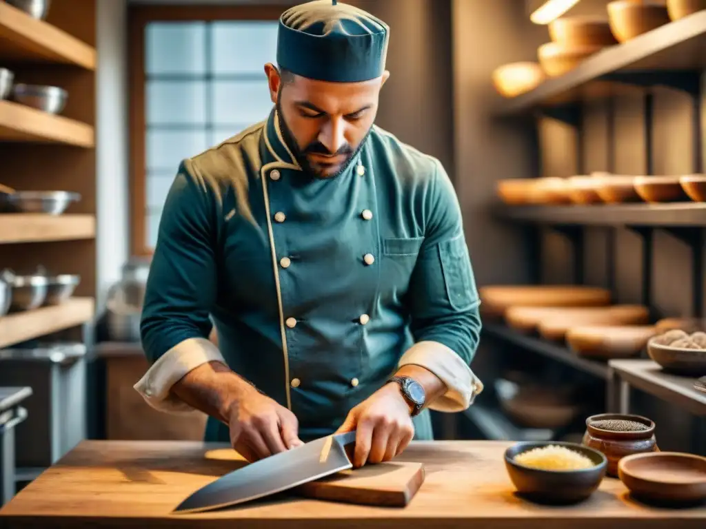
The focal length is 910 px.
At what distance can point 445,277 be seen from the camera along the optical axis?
1774 mm

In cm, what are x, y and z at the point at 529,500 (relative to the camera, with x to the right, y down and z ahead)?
(26, 34, 133)

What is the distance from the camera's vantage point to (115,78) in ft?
15.6

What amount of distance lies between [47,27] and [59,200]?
0.71 m

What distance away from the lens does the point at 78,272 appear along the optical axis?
4441 millimetres

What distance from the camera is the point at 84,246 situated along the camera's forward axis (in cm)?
443

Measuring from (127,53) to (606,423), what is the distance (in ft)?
13.4

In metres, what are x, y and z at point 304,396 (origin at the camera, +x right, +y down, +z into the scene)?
(-0.10, 0.26, 1.80)

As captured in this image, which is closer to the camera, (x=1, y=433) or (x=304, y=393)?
(x=304, y=393)

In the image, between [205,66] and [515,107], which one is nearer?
[515,107]

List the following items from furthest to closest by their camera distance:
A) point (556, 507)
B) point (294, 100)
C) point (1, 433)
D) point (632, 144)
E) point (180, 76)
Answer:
point (180, 76) > point (632, 144) > point (1, 433) > point (294, 100) > point (556, 507)

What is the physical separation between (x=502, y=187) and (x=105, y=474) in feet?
8.59

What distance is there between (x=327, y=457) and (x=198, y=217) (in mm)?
557

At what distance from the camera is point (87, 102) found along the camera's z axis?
4391mm

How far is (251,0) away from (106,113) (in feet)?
3.36

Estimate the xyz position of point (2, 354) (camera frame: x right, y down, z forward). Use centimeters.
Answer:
(-144, 37, 374)

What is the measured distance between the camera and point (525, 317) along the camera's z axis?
10.8 ft

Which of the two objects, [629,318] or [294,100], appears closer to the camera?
[294,100]

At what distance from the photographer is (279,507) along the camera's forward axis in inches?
51.8

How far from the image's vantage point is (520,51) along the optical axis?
13.3ft

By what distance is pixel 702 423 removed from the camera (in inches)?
110

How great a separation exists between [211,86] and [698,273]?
316 centimetres

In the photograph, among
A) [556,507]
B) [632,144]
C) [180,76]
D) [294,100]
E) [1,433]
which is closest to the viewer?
[556,507]
